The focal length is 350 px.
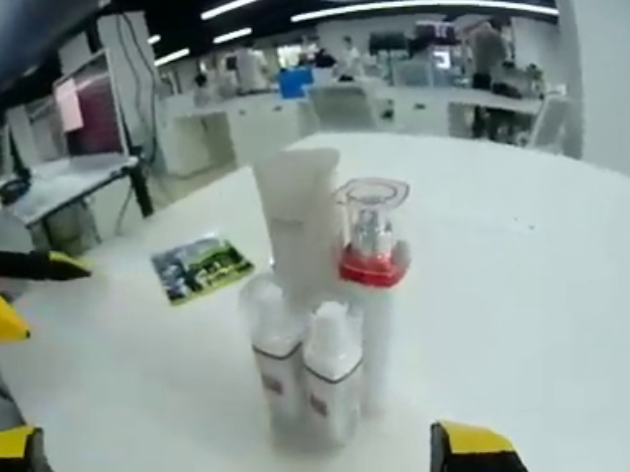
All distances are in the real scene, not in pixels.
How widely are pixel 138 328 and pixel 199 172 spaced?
3400 mm

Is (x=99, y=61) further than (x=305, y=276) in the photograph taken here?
Yes

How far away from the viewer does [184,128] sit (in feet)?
10.696

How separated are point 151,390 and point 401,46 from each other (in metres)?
5.282

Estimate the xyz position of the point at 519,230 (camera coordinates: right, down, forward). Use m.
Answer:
(0.320, -0.019, 0.474)

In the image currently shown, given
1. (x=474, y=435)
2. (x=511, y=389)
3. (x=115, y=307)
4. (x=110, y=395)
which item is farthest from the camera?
(x=115, y=307)

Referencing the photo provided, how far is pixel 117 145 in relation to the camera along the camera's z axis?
0.607 meters

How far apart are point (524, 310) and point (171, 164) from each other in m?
3.578

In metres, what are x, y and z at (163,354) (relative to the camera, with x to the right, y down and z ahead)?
(-0.151, 0.120, 0.313)

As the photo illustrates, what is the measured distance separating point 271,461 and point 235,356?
0.120 meters

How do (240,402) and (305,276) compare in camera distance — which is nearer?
(305,276)

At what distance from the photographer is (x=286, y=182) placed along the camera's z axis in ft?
0.679

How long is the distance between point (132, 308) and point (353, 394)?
32.3 centimetres

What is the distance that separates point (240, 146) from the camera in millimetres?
3040

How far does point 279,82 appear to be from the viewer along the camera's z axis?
9.168 ft

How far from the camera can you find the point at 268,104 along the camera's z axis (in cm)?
282.6

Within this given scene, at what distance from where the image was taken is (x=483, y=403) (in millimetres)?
233

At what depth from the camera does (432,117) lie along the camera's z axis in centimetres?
217.8

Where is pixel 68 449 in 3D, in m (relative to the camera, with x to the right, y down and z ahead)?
(-0.205, 0.184, 0.201)

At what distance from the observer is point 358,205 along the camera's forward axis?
185mm

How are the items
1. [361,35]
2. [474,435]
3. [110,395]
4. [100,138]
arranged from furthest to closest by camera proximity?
[361,35] → [100,138] → [110,395] → [474,435]

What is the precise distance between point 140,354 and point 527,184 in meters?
0.765

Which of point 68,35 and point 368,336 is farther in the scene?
point 68,35
